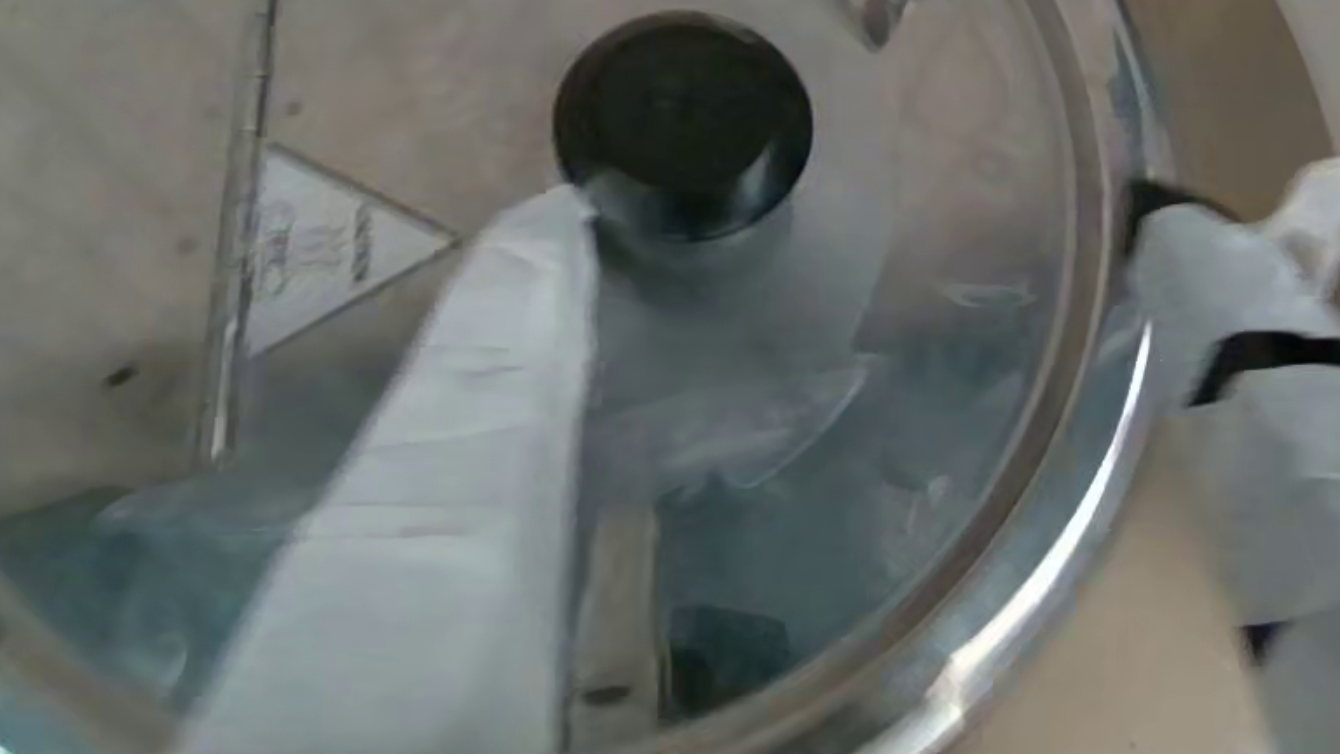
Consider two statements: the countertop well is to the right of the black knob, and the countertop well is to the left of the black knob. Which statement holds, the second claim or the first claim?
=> the first claim
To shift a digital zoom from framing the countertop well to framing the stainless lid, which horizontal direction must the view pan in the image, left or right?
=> left
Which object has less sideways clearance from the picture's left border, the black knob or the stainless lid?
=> the stainless lid
